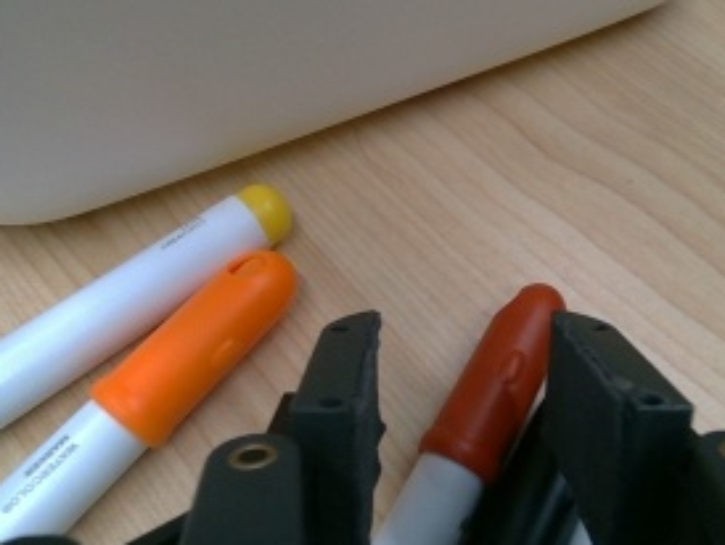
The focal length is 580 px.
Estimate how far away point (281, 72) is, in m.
0.121
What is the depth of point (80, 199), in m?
0.125
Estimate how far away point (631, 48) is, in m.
0.185
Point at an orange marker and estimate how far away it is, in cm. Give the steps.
Pixel: (144, 398)
Endpoints: (58, 432), (110, 485)
Apparent span = sqrt((110 - 58)**2 + (485 - 432)**2) = 74 px
Real span ~ 1.4 cm
Depth = focal length * real span / apparent span = 580 * 1.4 / 74 = 11.0 cm
